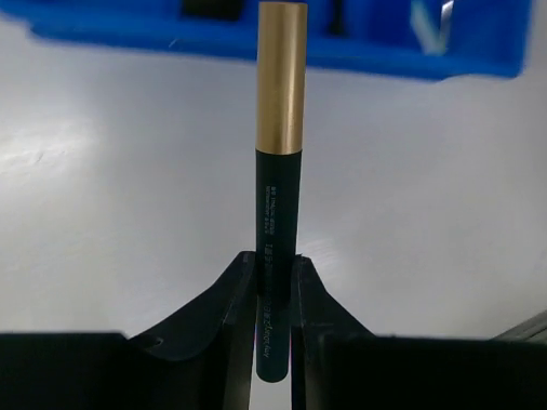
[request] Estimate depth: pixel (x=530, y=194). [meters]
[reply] 0.467 meters
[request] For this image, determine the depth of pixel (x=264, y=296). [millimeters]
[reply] 134 millimeters
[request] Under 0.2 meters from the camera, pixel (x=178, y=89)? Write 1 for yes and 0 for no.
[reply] 0
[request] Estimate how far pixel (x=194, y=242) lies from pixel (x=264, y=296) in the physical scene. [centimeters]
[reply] 21.5 centimeters
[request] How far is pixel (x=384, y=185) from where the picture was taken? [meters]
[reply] 0.394 meters
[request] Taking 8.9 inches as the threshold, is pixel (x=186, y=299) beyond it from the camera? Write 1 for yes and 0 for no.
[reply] 1
